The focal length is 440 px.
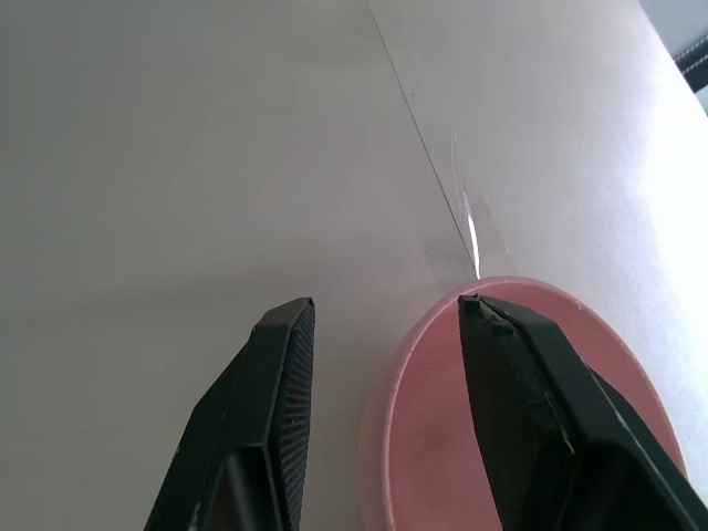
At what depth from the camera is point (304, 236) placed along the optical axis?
7.86 inches

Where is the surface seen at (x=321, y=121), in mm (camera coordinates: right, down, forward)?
(-15, -77, 231)

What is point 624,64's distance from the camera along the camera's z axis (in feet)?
1.397

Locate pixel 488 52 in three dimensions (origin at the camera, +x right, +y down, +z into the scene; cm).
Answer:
(10.4, -16.1, 32.7)

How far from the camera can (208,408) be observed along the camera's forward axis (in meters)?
0.063

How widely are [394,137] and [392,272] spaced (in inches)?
3.35

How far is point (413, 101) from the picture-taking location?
269 mm

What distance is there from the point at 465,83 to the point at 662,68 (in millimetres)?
318

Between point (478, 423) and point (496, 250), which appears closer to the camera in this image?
point (478, 423)

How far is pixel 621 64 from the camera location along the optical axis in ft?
1.384

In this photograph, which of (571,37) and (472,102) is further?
(571,37)

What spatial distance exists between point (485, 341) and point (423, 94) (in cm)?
23.1

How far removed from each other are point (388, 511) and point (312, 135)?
0.175 metres

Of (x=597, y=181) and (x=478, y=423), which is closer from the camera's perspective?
(x=478, y=423)

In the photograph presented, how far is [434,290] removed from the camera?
0.725 feet

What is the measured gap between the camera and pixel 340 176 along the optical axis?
0.730 ft

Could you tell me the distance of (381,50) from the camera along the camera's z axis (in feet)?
0.902

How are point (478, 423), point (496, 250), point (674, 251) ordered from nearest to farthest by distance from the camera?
point (478, 423) → point (496, 250) → point (674, 251)

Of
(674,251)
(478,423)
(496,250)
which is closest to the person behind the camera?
(478,423)

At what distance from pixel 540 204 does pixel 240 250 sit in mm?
200

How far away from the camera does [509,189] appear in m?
0.276

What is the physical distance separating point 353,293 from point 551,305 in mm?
81

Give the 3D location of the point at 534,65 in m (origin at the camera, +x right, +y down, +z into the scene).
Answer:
(0.149, -0.162, 0.349)
